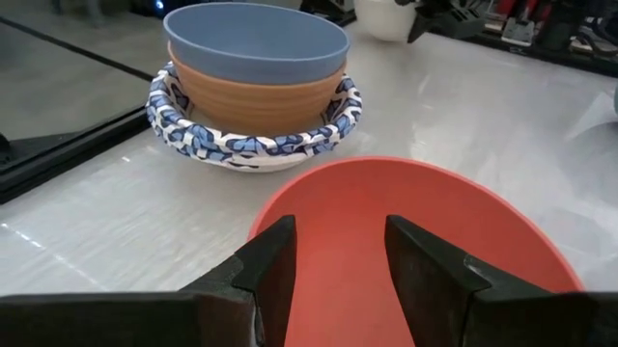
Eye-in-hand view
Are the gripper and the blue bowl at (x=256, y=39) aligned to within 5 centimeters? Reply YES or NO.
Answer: NO
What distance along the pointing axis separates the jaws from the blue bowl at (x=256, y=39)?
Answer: 25.4 centimeters or so.
